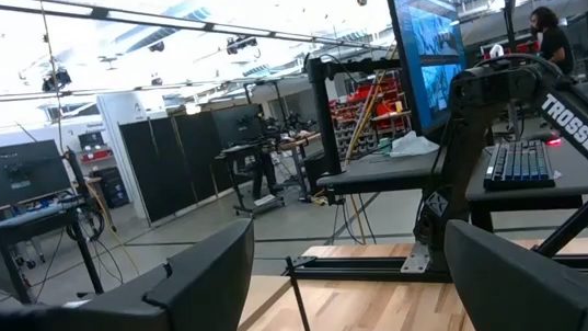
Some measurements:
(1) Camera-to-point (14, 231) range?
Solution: The camera is 2549 millimetres from point (14, 231).
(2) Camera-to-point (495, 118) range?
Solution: The camera is 479 millimetres from point (495, 118).
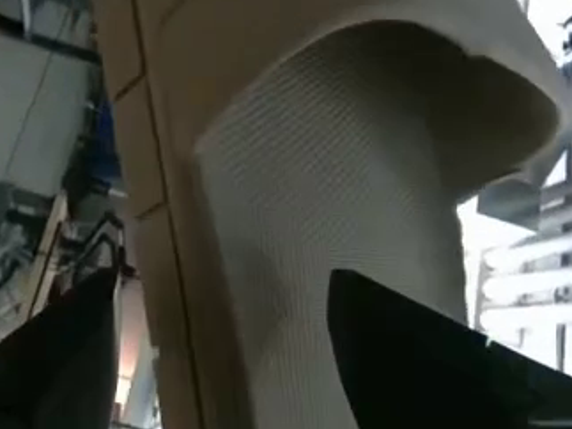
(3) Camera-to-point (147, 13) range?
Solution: The camera is 117 millimetres from point (147, 13).
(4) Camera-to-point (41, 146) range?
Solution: The camera is 4341 millimetres from point (41, 146).
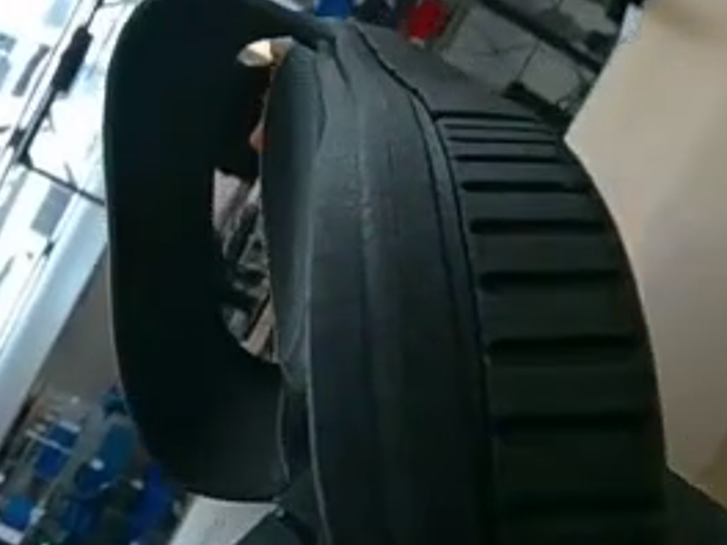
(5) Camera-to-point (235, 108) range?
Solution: The camera is 179 millimetres from point (235, 108).
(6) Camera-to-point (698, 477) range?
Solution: The camera is 159 millimetres from point (698, 477).
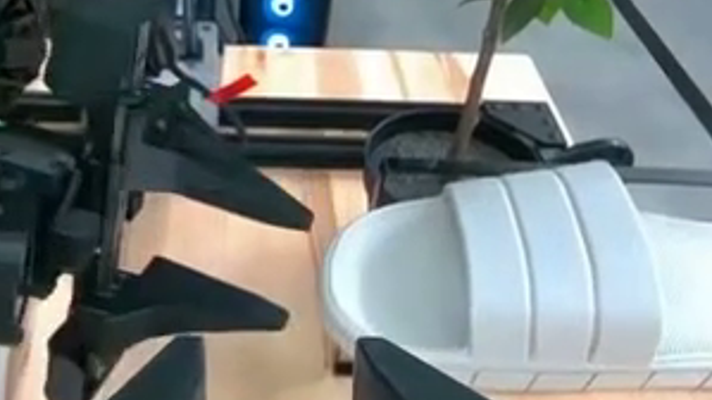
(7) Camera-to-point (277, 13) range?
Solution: The camera is 2059 millimetres from point (277, 13).
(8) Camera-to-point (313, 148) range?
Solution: The camera is 671 millimetres from point (313, 148).
